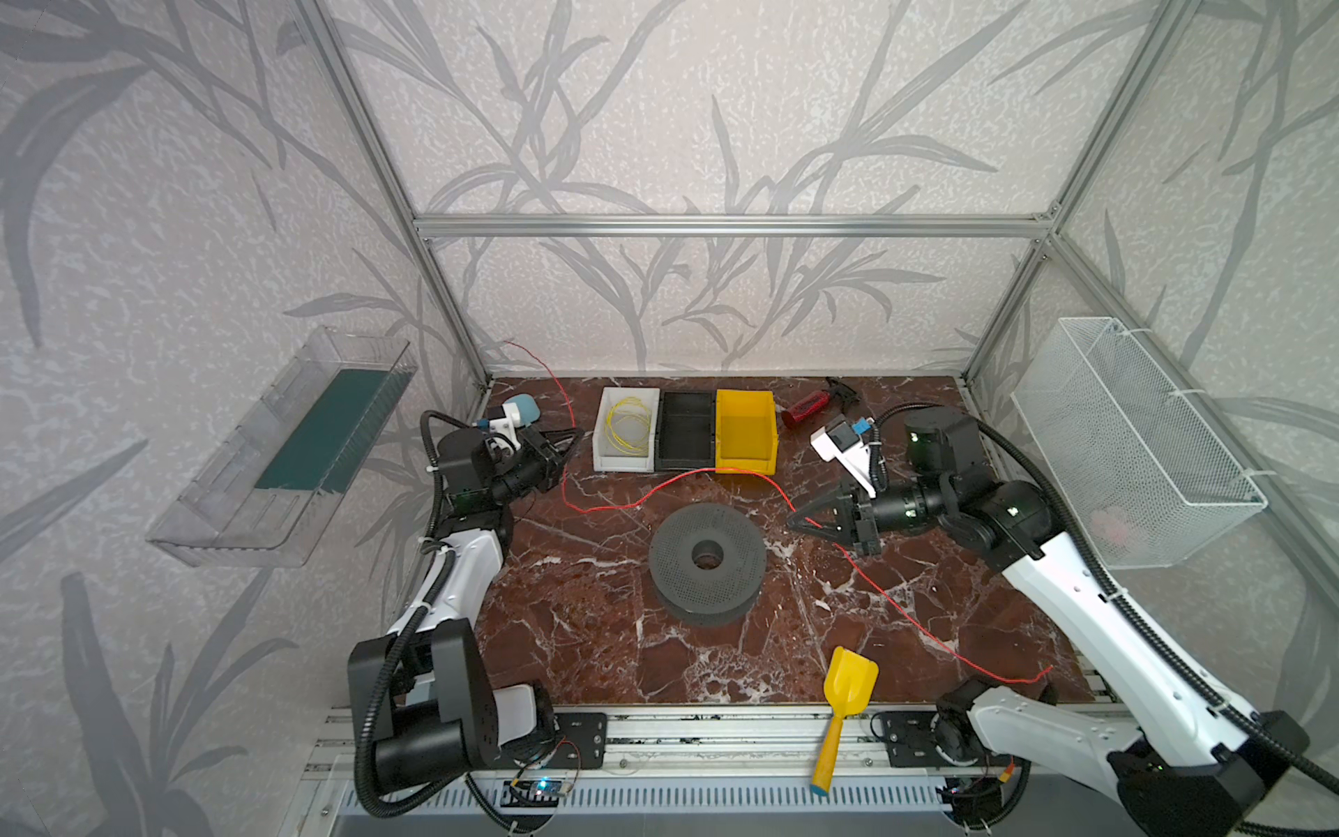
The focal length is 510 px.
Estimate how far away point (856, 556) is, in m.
0.947
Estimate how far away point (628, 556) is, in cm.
94.5
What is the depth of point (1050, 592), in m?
0.461
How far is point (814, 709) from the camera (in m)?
0.790
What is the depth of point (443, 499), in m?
0.653
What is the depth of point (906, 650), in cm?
84.2
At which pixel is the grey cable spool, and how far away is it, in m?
(710, 598), 0.824 m
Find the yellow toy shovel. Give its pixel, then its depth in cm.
(851, 680), 80.0 cm
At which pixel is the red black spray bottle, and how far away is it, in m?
(801, 407), 1.127 m
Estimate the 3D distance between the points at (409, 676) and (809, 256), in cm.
94.1
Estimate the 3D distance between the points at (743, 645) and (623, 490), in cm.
37.6
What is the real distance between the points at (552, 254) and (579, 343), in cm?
23.5
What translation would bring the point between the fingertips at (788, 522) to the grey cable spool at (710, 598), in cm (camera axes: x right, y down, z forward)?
-9.2, 16.1, 20.2
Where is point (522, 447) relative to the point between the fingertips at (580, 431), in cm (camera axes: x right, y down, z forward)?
-6.6, 2.2, -7.6
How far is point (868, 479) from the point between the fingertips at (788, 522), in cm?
11.4
